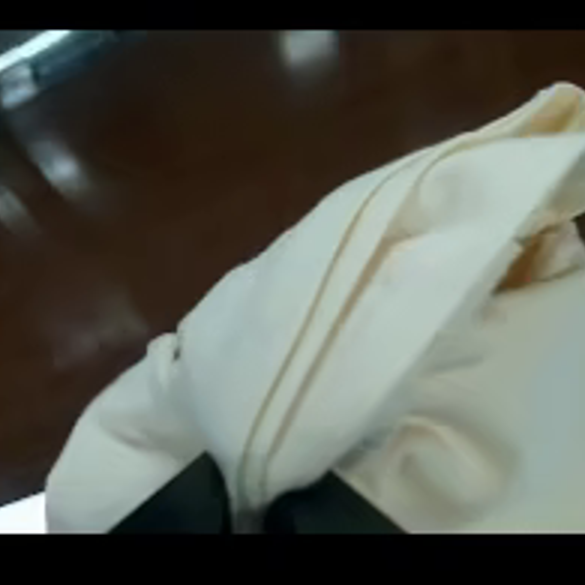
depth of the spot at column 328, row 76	740 mm
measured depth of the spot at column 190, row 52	862 mm
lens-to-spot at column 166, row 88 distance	831 mm
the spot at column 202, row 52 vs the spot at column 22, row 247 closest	the spot at column 22, row 247
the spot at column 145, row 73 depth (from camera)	867 mm
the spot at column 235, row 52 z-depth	827 mm
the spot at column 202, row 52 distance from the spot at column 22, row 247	328 mm
